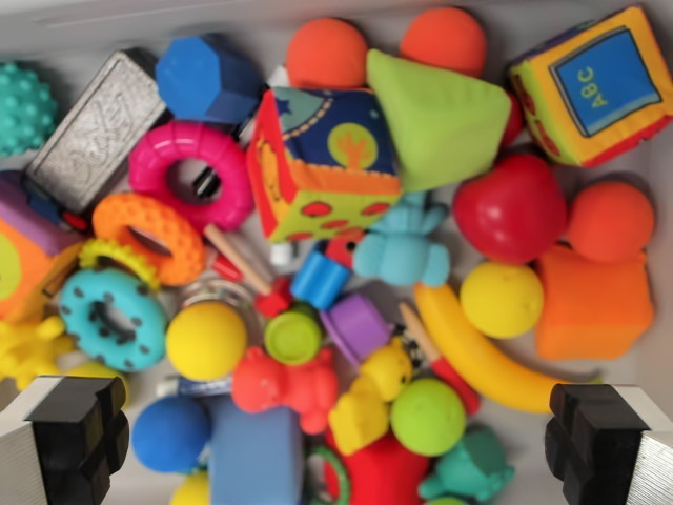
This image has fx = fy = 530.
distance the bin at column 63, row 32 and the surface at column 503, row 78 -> The distance is about 30.4 centimeters.
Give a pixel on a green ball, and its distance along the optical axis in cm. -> column 428, row 416, 43.0 centimeters
